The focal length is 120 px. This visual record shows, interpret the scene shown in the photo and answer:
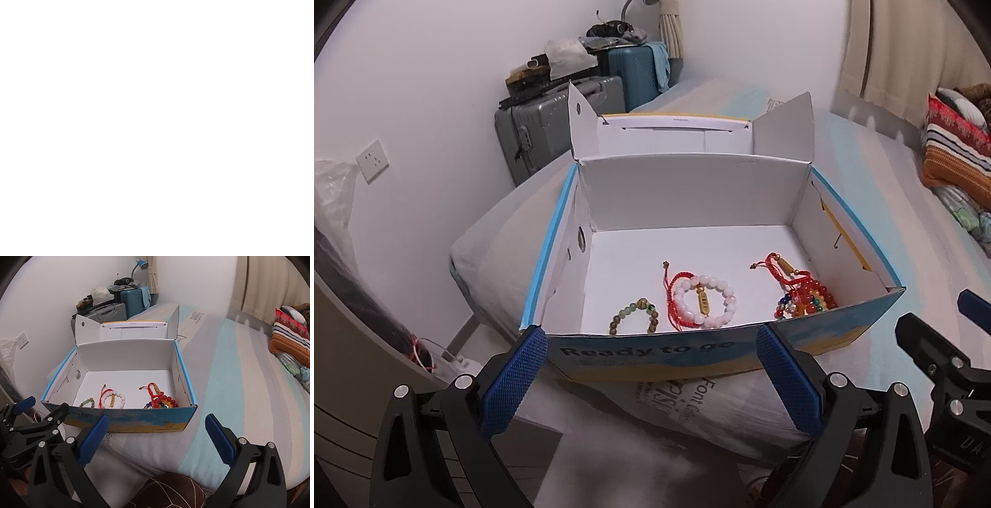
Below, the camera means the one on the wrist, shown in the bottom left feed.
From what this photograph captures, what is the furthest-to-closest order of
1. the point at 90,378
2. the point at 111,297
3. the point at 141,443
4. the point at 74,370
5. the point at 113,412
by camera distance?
the point at 111,297 → the point at 90,378 → the point at 74,370 → the point at 141,443 → the point at 113,412

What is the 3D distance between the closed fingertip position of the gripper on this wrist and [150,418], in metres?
0.083

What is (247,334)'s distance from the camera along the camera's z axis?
76.2cm

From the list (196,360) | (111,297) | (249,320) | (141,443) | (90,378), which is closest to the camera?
(141,443)

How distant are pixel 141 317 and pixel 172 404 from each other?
0.755 meters

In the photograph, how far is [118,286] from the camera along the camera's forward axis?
773mm

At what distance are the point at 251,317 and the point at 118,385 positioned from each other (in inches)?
54.13

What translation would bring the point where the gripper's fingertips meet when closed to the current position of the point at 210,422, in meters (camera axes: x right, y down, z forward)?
(0.047, 0.000, -0.031)

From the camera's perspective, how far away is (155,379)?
1.272ft

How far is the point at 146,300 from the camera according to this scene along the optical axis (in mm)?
1020

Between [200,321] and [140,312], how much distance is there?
591mm

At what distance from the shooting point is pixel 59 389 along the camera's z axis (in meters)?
0.243

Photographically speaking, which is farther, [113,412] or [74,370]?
[74,370]

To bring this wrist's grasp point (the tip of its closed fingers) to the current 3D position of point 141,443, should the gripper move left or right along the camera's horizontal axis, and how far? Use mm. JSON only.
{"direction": "left", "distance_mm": 41}

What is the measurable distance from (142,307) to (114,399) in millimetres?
1078

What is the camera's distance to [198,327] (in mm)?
765

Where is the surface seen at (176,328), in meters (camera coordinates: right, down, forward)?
(0.058, -0.166, 0.336)

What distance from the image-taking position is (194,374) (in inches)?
16.06

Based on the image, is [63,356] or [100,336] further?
[63,356]

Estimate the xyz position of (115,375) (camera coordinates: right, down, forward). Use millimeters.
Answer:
(-144, -23, 393)

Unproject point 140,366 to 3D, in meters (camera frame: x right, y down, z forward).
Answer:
(-0.061, -0.054, 0.405)

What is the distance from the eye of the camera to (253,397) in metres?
0.334

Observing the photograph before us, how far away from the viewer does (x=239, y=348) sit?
23.78 inches

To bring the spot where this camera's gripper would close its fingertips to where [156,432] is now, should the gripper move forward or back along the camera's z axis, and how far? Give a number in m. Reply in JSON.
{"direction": "forward", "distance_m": 0.137}

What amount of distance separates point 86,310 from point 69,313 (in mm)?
180

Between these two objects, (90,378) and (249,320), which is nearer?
(90,378)

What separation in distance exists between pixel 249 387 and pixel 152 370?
15.31 inches
